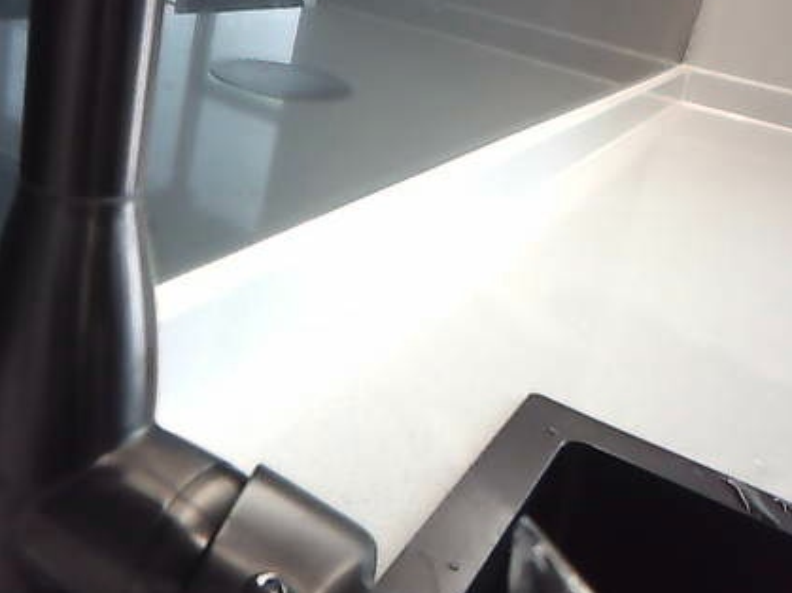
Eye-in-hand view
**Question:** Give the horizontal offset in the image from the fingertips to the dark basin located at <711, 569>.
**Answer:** It's 6.6 in to the right.

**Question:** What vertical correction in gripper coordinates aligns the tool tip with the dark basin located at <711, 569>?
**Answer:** Shift 8.4 in down.

